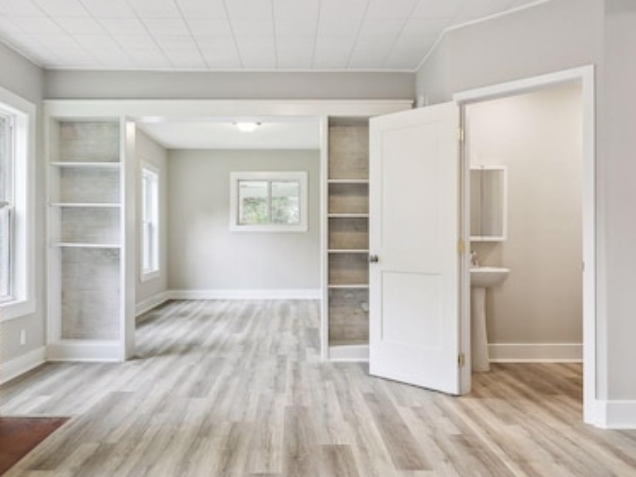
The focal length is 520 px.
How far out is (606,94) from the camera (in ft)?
10.8

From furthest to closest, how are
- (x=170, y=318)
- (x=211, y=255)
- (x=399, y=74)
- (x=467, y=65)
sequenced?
1. (x=211, y=255)
2. (x=170, y=318)
3. (x=399, y=74)
4. (x=467, y=65)

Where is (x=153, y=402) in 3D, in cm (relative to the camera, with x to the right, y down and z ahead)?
(-115, 114, 360)

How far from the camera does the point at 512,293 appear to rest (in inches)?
194

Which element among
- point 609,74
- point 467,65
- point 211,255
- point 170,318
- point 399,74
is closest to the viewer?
point 609,74

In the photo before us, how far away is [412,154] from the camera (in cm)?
415

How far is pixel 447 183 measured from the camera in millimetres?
3901

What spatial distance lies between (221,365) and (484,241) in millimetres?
2645

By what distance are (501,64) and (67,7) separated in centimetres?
300

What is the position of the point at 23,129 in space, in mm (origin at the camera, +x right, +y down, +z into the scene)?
(-2553, -946, 4366)

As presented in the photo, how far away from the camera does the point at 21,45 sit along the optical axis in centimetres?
409

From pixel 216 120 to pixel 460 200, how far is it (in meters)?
2.44

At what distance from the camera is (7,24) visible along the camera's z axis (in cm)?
368

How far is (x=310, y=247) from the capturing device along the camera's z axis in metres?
9.16

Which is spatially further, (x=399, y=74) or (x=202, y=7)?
(x=399, y=74)

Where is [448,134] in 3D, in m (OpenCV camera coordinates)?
(0.95, -0.76, 3.89)

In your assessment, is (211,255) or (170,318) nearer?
(170,318)

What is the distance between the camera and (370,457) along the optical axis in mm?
2790

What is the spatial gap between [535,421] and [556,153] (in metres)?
2.59

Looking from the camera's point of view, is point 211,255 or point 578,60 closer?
point 578,60

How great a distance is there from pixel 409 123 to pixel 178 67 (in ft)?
7.17

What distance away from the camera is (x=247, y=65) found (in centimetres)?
474

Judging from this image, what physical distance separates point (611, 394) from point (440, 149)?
1.93 m
